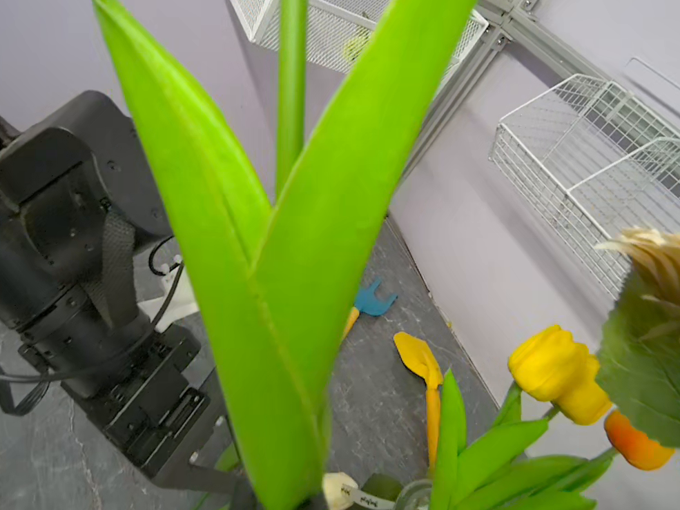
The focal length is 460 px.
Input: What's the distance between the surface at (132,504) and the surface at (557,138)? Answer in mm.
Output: 689
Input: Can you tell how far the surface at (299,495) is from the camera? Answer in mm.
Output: 77
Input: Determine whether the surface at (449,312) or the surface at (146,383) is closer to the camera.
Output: surface at (146,383)
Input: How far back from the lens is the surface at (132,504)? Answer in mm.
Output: 393
